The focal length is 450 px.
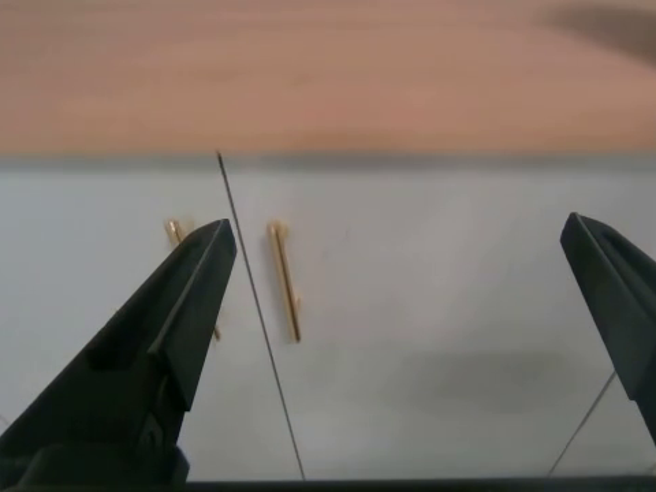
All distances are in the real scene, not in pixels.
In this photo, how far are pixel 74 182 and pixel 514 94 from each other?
333 mm

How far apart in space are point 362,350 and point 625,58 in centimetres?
38.8

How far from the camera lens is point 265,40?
45.7 cm

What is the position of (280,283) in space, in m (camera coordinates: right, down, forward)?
(-0.038, 0.031, 0.374)

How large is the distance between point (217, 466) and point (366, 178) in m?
0.645

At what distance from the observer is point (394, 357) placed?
48.8 cm

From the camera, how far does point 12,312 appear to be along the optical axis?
1.494 ft

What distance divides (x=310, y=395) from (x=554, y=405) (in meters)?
0.324

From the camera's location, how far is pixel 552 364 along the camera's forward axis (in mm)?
488

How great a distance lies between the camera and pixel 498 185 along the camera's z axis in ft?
1.022

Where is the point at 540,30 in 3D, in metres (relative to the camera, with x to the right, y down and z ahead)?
(0.236, -0.239, 0.469)

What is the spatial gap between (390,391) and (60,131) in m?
0.432

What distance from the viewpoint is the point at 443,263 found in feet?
1.238

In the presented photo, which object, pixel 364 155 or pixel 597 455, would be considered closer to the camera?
pixel 364 155

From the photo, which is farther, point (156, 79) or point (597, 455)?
point (597, 455)

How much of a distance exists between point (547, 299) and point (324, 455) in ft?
1.537

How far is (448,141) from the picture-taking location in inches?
11.33

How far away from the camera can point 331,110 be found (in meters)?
0.319

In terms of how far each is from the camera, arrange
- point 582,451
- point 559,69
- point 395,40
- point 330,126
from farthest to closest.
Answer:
1. point 582,451
2. point 395,40
3. point 559,69
4. point 330,126

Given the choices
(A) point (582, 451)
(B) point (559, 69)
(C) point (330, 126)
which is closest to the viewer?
(C) point (330, 126)

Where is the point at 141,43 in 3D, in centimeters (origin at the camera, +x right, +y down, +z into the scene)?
(-18.6, -20.5, 46.3)

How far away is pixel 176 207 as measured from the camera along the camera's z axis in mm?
347

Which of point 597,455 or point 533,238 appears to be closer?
point 533,238
